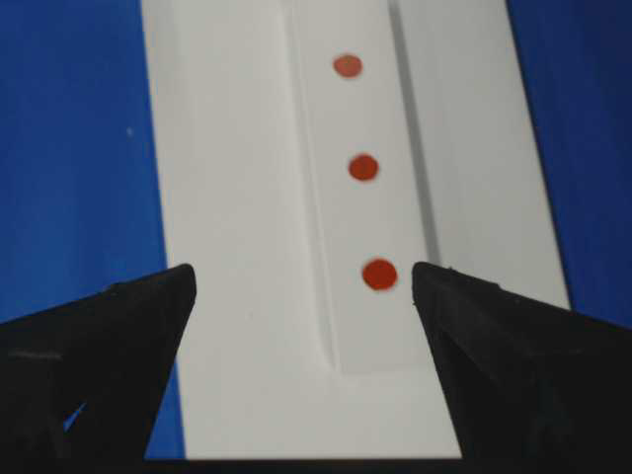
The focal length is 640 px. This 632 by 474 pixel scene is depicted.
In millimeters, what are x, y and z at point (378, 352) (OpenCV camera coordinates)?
(36, 57, 347)

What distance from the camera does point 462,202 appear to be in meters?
0.376

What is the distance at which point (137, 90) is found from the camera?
0.366 meters

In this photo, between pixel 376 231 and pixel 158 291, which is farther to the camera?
pixel 376 231

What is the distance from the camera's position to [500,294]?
119 millimetres

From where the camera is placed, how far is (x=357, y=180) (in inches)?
14.27

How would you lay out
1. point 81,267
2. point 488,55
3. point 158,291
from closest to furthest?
point 158,291 → point 81,267 → point 488,55

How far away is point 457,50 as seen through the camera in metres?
0.397

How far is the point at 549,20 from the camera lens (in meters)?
0.412

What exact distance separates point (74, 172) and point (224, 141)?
84 millimetres

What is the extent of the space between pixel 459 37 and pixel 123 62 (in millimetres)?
204

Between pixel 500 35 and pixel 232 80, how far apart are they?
171 millimetres

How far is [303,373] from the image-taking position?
343 millimetres

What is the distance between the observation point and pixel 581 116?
0.402 meters

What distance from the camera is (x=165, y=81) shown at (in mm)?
369

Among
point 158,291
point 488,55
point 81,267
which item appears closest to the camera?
point 158,291

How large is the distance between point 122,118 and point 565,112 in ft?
0.880

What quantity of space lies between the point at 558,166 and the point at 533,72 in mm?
62

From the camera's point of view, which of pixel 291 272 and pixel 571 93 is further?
pixel 571 93

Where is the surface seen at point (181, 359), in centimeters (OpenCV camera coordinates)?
(-6.9, 6.0, 33.7)

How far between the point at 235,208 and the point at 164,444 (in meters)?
0.130

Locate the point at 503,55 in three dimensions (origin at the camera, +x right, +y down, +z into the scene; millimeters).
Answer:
(120, -119, 401)
